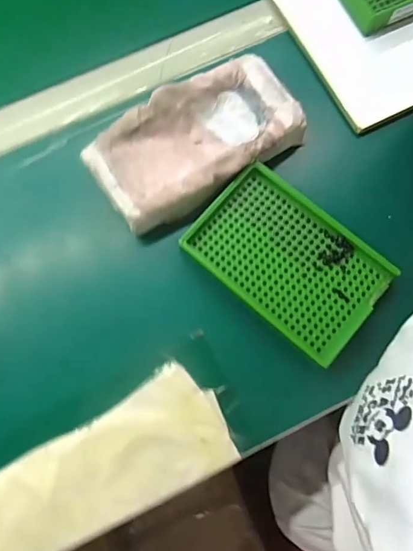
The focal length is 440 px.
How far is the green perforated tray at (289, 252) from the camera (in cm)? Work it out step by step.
Endpoints: (211, 202), (365, 322)
Physical span ≈ 14.7 cm
Span in the image = √((365 - 211)² + (322 - 202)²) = 195 px
Distance from the camera = focal length · physical span / span in the image = 440 · 14.7 / 195 = 33.2 cm
